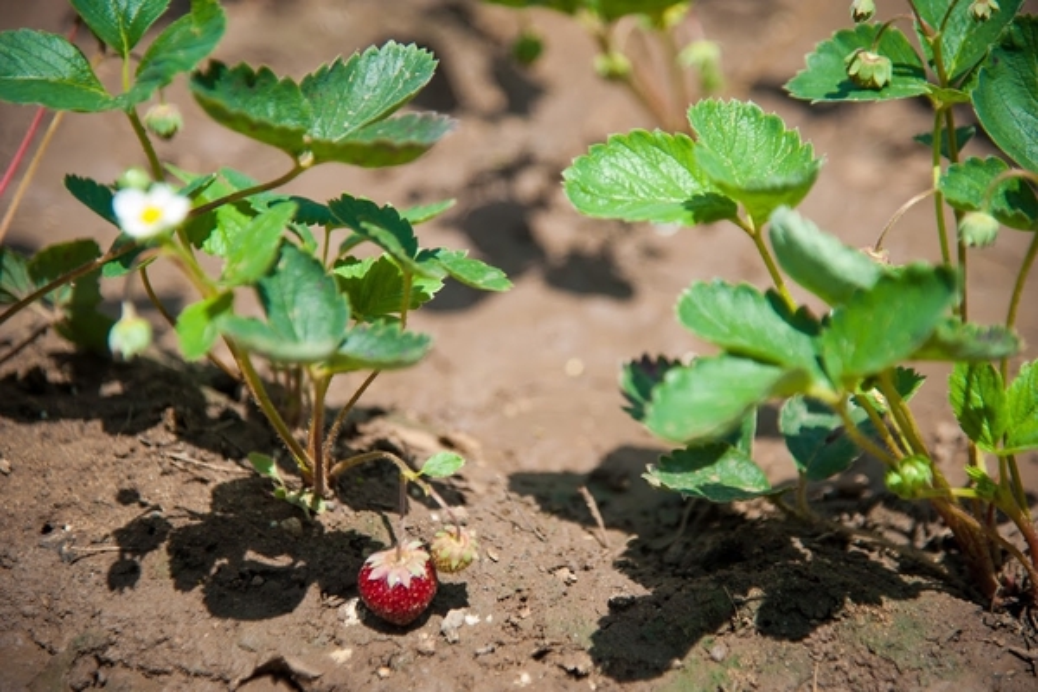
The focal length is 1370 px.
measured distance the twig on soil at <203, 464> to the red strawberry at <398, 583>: 0.065 m
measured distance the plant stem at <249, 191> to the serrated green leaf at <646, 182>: 0.087 m
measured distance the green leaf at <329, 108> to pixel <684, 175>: 0.080 m
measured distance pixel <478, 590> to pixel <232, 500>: 0.060 m
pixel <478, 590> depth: 0.310 m
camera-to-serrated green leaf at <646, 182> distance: 0.309 m
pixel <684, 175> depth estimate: 0.309 m
